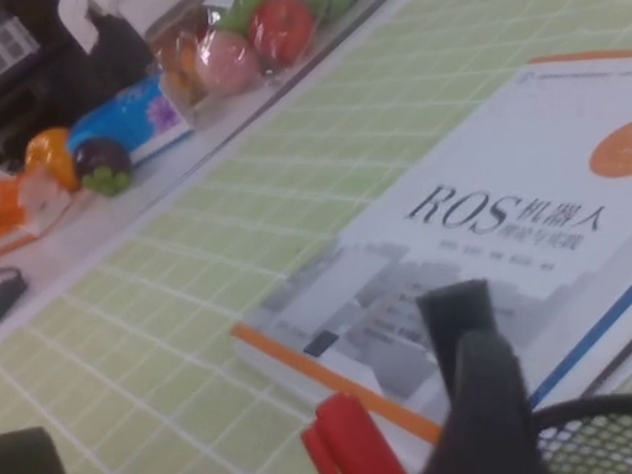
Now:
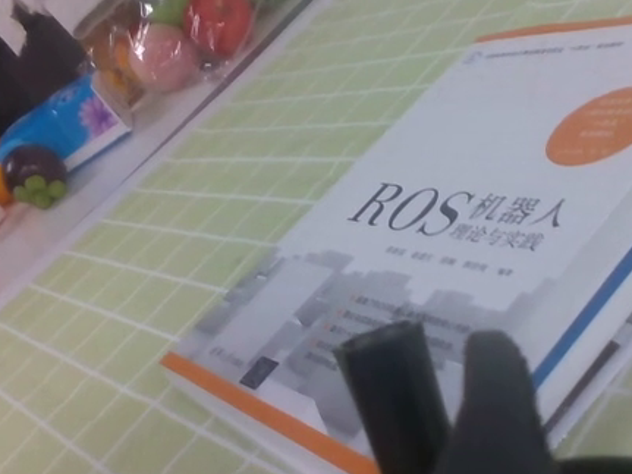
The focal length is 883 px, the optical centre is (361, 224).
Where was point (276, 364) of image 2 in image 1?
[336, 337]
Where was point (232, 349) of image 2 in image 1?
[296, 323]
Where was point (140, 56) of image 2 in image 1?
[205, 60]
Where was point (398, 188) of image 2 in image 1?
[451, 191]
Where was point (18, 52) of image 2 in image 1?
[88, 50]
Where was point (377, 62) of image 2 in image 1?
[433, 77]
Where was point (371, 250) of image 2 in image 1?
[426, 243]
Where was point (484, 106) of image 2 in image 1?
[535, 121]
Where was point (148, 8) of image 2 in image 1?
[216, 15]
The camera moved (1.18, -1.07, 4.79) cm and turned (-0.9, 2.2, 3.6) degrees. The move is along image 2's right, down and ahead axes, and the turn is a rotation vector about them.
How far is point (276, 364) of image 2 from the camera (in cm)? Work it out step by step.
In image 1: (336, 337)
Lens distortion: small
With the camera's turn undone = (336, 337) rotated by (0.9, -2.2, -3.6) degrees = (309, 326)
Shift in y = 326 - 364 = -38 px
Pixels from centre = 326 - 224 = 102 px
Depth = (focal length * move down - pixels from centre * move ahead) / shift = (883 * (-1.07) - 102 * 4.79) / (-38) = (-944.81 - 488.58) / (-38) = -1433.39 / (-38) = 37.7 cm
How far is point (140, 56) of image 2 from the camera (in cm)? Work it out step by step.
In image 1: (205, 60)
Lens distortion: small
With the camera's turn undone = (205, 60) rotated by (0.9, -2.2, -3.6) degrees = (159, 56)
Shift in x = 159 - 140 = 19 px
Pixels from centre = 159 - 361 = -202 px
Depth = (focal length * move right - pixels from centre * move ahead) / shift = (883 * 1.18 - (-202) * 4.79) / 19 = (1041.94 - (-967.58)) / 19 = 2009.52 / 19 = 105.8 cm
